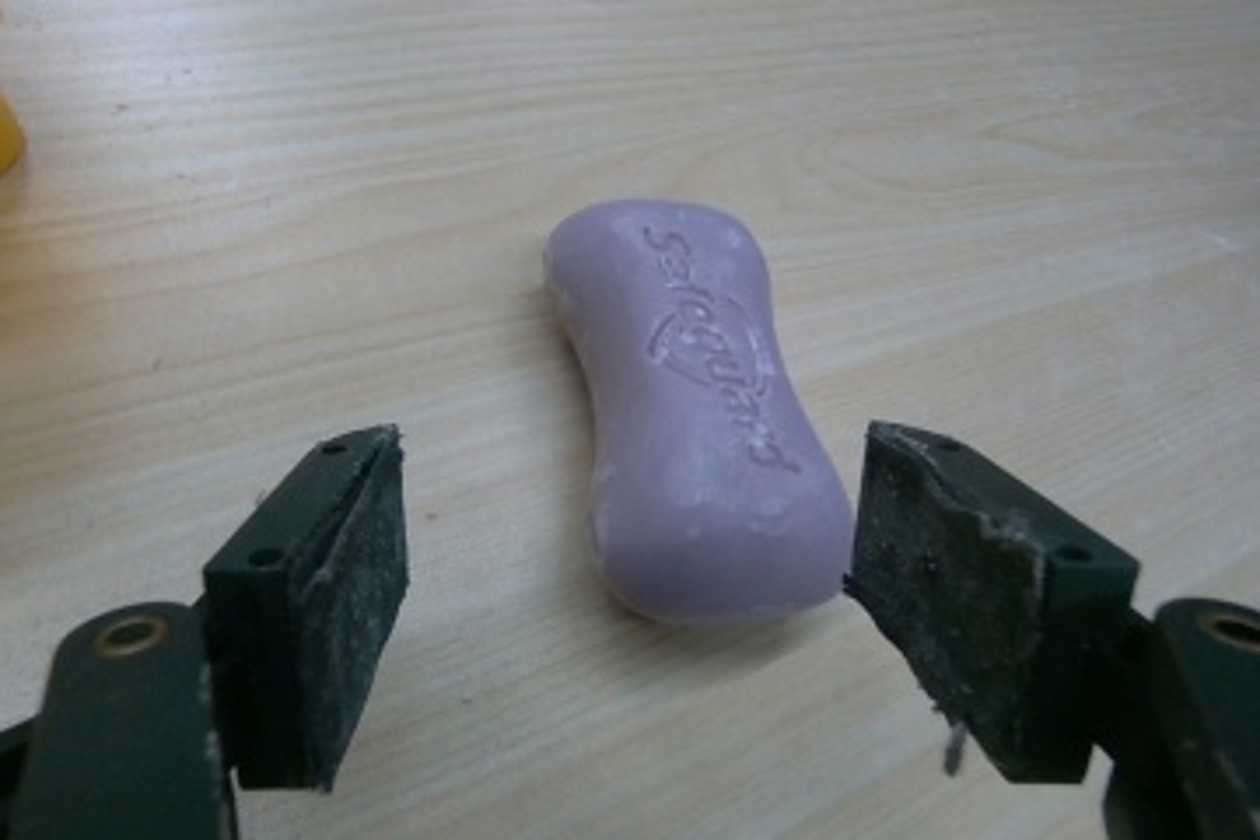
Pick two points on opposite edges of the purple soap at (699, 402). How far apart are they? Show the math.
True size ≈ 8.5 cm
Edge pixels: (664, 203), (738, 617)
Size in the image = √((738 − 664)² + (617 − 203)²) = 421 px
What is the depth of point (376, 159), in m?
0.19
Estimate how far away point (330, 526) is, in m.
0.08
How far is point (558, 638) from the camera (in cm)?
14.3
